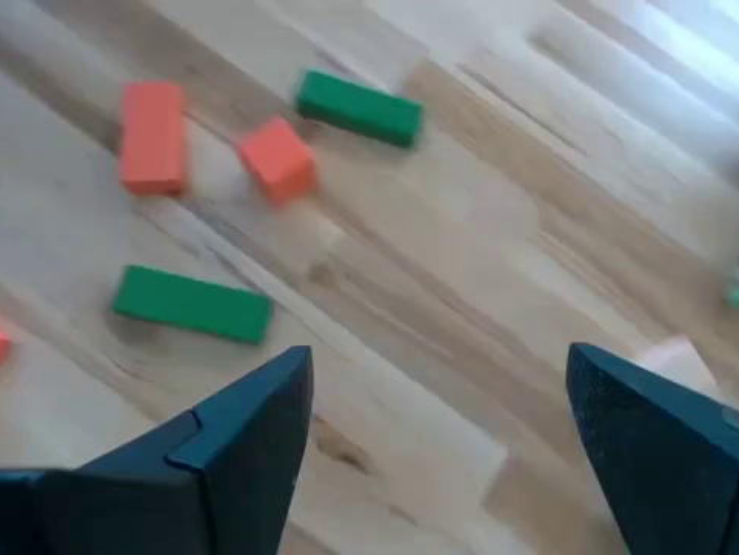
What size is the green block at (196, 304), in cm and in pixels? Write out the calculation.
Real size ~ 7.6 cm
Edge pixels: (121, 288), (268, 320)
Size in the image = sqrt((268 - 121)**2 + (320 - 288)**2) = 150 px
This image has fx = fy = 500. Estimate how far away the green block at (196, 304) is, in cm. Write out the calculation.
Distance = focal length * real size / size in the image = 500 * 7.6 / 150 = 25.3 cm
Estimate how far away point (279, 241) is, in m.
0.28
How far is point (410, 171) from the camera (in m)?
0.30
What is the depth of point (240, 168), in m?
0.29
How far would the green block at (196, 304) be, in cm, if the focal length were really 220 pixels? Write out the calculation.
Distance = focal length * real size / size in the image = 220 * 7.6 / 150 = 11.1 cm
